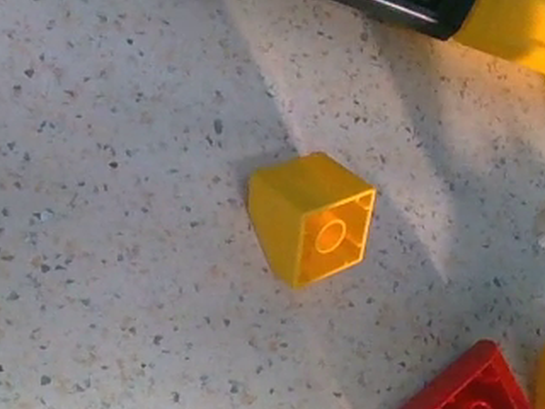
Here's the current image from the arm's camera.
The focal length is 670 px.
Of pixel x=421, y=287 and pixel x=67, y=324, is the latter farther from the camera? Write 1 for yes and 0 for no.
0

Which is farther away in this picture, pixel x=208, y=212 or pixel x=510, y=5?
Of pixel x=208, y=212 and pixel x=510, y=5, the one with the larger depth is pixel x=510, y=5.

For this image, is the camera closer to pixel x=406, y=87 or not, when compared with pixel x=312, y=162? Write 1 for yes and 0 for no.
0

Pixel x=445, y=317 is how far from the camera, in millimeters? No need to be exact.
The camera is separated from pixel x=445, y=317 by 261 millimetres.

how far between pixel x=208, y=212 and pixel x=312, y=162
(Unit: millimeters) No need to be exact.
The segment joining pixel x=208, y=212 and pixel x=312, y=162 has a length of 40 millimetres.

Pixel x=445, y=317 to pixel x=67, y=324, how far, in millimeters? No need to be exact.
From pixel x=445, y=317 to pixel x=67, y=324 it is 145 millimetres.

Please estimate how far pixel x=421, y=287 lies from pixel x=406, y=87. (Unit: millimeters) No need to be exact.
Pixel x=421, y=287 and pixel x=406, y=87 sit about 86 millimetres from each other.

